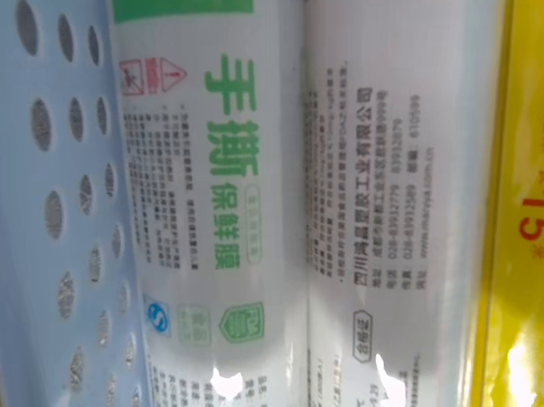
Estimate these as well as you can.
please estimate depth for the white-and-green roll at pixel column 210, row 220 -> About 10.1 centimetres.
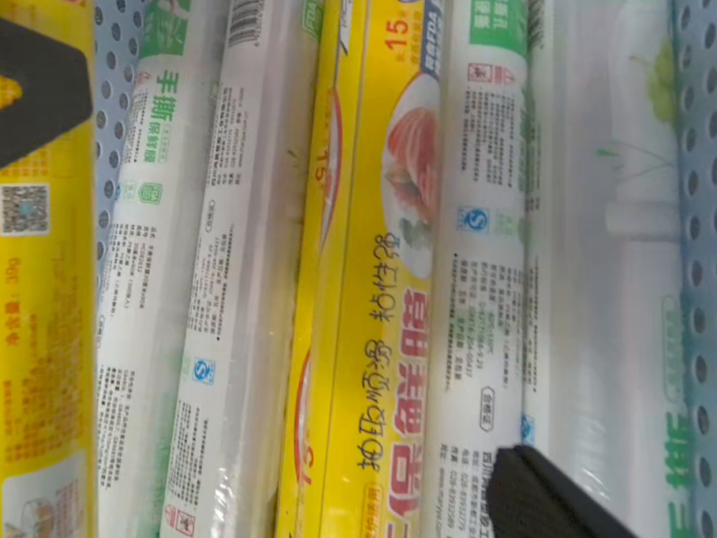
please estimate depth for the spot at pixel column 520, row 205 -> About 22.3 centimetres.
